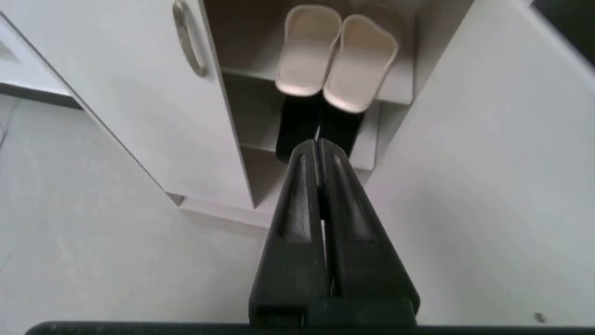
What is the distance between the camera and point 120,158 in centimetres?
102.4

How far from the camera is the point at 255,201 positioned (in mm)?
841

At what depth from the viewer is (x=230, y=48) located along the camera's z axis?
48.6 centimetres

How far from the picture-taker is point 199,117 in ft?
1.636

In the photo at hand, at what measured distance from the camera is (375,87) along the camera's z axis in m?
0.431

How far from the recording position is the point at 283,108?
0.673 meters

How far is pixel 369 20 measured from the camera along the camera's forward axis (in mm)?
450

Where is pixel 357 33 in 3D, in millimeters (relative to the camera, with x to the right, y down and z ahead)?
(93, -202, 456)

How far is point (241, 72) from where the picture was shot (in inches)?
18.45

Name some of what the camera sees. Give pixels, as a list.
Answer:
- open door [483,186]
- white slippers [339,56]
